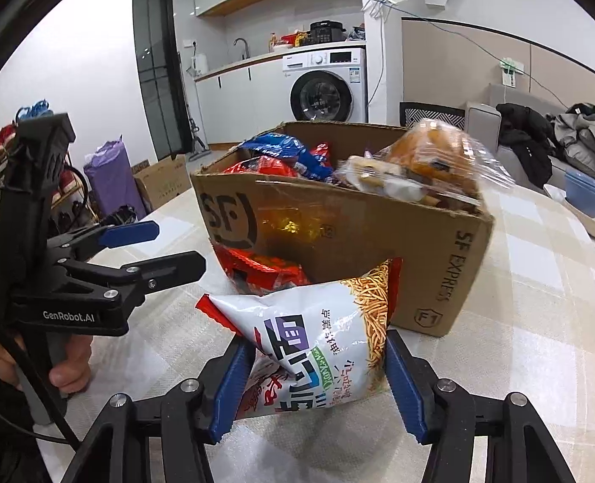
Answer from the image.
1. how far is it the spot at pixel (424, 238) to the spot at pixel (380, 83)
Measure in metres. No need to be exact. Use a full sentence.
The distance from the spot at pixel (424, 238) to the spot at pixel (380, 83) is 2.23 metres.
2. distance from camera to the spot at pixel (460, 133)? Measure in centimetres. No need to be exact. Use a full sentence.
The depth of the spot at pixel (460, 133) is 12 centimetres.
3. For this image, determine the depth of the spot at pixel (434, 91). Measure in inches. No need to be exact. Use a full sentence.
The camera is separated from the spot at pixel (434, 91) by 91 inches.
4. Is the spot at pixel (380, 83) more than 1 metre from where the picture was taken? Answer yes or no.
Yes
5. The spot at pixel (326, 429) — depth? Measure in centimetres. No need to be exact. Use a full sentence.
The camera sees the spot at pixel (326, 429) at a depth of 14 centimetres.
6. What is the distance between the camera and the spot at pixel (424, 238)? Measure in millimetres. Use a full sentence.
The spot at pixel (424, 238) has a depth from the camera of 140 millimetres.
